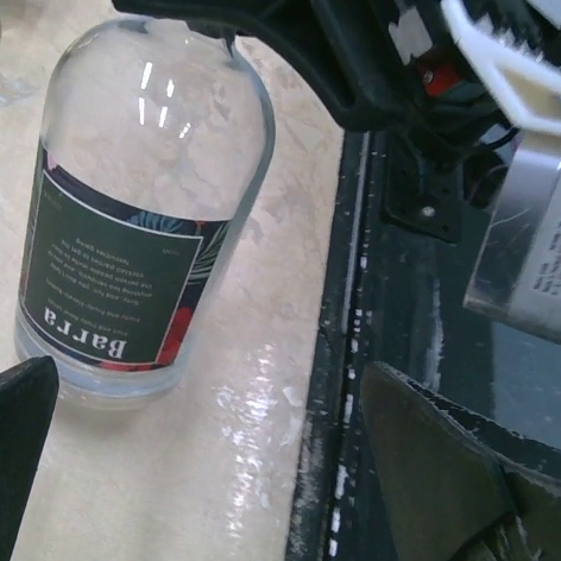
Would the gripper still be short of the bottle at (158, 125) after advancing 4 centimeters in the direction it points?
Yes

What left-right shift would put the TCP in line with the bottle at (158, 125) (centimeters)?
1.8 centimeters to the left or so.

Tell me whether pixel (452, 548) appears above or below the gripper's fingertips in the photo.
In the photo, pixel (452, 548) is below the gripper's fingertips.

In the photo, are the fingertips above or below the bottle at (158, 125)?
In the photo, the fingertips are below the bottle at (158, 125).

